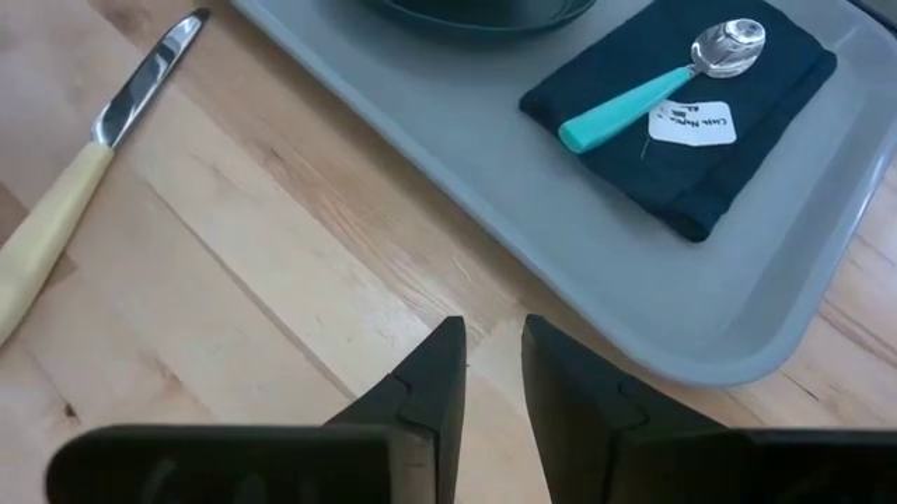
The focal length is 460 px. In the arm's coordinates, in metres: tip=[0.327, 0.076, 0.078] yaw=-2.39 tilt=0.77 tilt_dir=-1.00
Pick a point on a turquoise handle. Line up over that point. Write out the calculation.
Turquoise handle: at (593, 126)
Going straight down, the gripper lands at: (436, 381)
Error right in the image ≈ 0.082 m
Error up in the image ≈ 0.134 m
Image right, in the arm's axes = (cos(yaw), sin(yaw)) = (cos(-2.39), sin(-2.39)) = (-0.731, -0.683)
Image up, in the arm's axes = (-sin(yaw), cos(yaw)) = (0.683, -0.731)
Move = error right × image right + error up × image up = 0.082 × (-0.731, -0.683) + 0.134 × (0.683, -0.731) = (0.032, -0.154) m
Target = tip + move = (0.327, 0.076) + (0.032, -0.154) = (0.359, -0.078) m
Distance to move = √(0.032² + (-0.154)²) = 0.157 m
Lined up already (within 0.02 m)? 0.157 ≥ 0.02, so no
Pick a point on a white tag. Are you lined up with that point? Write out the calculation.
White tag: at (695, 125)
Going straight down, the gripper lands at: (436, 381)
Error right in the image ≈ 0.154 m
Error up in the image ≈ 0.153 m
Image right, in the arm's axes = (cos(yaw), sin(yaw)) = (cos(-2.39), sin(-2.39)) = (-0.731, -0.683)
Image up, in the arm's axes = (-sin(yaw), cos(yaw)) = (0.683, -0.731)
Move = error right × image right + error up × image up = 0.154 × (-0.731, -0.683) + 0.153 × (0.683, -0.731) = (-0.008, -0.217) m
Target = tip + move = (0.327, 0.076) + (-0.008, -0.217) = (0.319, -0.141) m
Distance to move = √((-0.008)² + (-0.217)²) = 0.217 m
Lined up (within 0.02 m)? 0.217 ≥ 0.02, so no
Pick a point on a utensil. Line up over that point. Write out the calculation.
Utensil: at (726, 48)
Going straight down, the gripper lands at: (436, 381)
Error right in the image ≈ 0.190 m
Error up in the image ≈ 0.218 m
Image right, in the arm's axes = (cos(yaw), sin(yaw)) = (cos(-2.39), sin(-2.39)) = (-0.731, -0.683)
Image up, in the arm's axes = (-sin(yaw), cos(yaw)) = (0.683, -0.731)
Move = error right × image right + error up × image up = 0.190 × (-0.731, -0.683) + 0.218 × (0.683, -0.731) = (0.010, -0.289) m
Target = tip + move = (0.327, 0.076) + (0.010, -0.289) = (0.337, -0.213) m
Distance to move = √(0.010² + (-0.289)²) = 0.289 m
Lined up already (within 0.02 m)? 0.289 ≥ 0.02, so no
